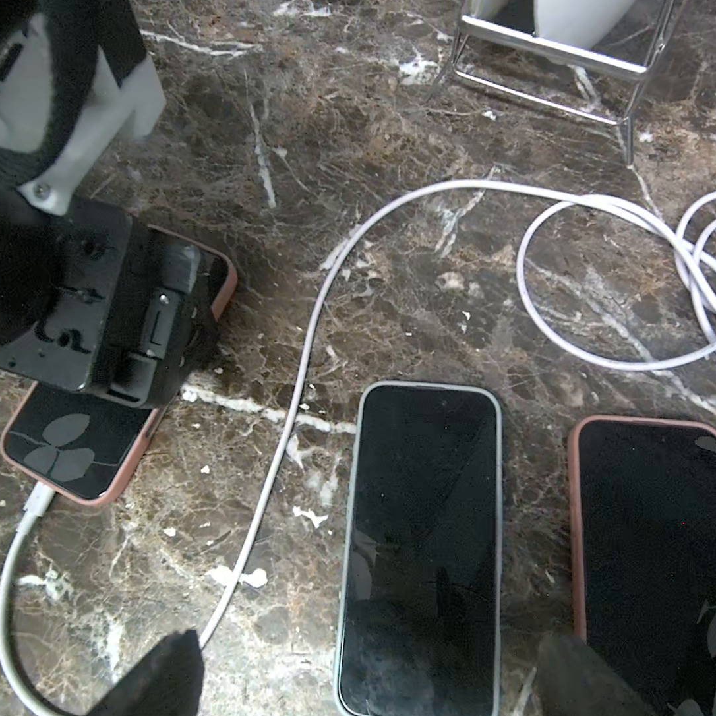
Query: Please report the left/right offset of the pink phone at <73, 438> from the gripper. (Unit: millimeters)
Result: 155 millimetres to the left.
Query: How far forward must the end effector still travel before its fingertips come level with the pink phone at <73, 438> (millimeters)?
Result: Approximately 137 millimetres.
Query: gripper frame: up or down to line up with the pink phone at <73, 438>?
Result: Down.
